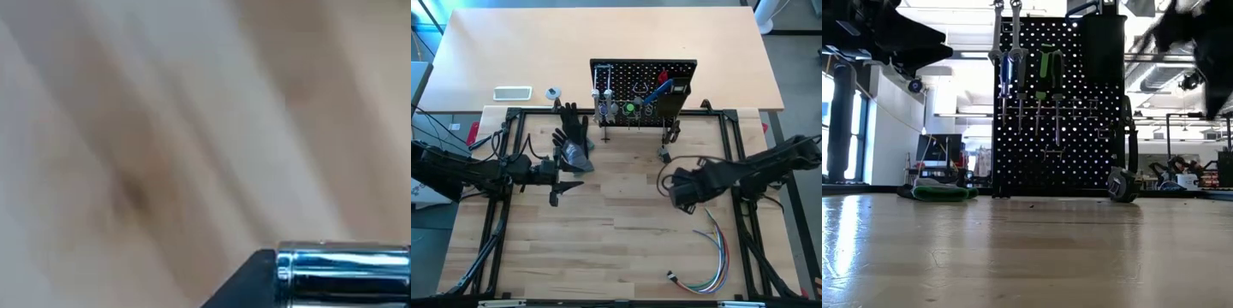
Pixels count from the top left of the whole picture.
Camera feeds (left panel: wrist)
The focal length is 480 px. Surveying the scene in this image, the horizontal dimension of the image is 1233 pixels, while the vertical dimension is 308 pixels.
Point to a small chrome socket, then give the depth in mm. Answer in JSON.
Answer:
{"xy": [346, 283], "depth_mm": 88}

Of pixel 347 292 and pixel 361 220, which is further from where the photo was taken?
pixel 361 220

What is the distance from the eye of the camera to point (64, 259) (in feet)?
0.719

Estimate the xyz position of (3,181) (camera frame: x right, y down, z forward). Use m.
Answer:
(-0.082, 0.012, 0.215)

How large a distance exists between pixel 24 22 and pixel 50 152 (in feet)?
0.175

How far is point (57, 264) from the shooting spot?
0.719ft

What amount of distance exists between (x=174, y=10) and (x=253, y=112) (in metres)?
0.057

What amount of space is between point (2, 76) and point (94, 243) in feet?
0.257

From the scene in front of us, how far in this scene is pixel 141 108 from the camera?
0.721ft

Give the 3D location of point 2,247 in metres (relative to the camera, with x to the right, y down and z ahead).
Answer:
(-0.084, 0.040, 0.216)

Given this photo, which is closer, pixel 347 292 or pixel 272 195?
pixel 347 292

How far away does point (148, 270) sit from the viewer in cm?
22.4

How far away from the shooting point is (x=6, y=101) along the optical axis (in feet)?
0.701

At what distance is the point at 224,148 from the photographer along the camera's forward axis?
225mm

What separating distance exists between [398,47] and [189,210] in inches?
5.25

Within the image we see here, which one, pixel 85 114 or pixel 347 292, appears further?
pixel 85 114

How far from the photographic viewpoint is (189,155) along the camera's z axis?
0.223 meters

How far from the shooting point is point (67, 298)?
0.220 meters
